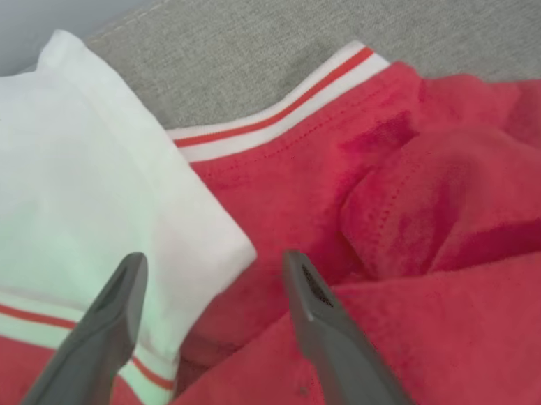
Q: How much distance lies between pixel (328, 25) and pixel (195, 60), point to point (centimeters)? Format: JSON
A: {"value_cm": 5.9}
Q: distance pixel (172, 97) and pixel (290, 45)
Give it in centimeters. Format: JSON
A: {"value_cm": 5.6}
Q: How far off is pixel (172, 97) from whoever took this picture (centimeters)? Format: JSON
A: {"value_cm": 14.5}
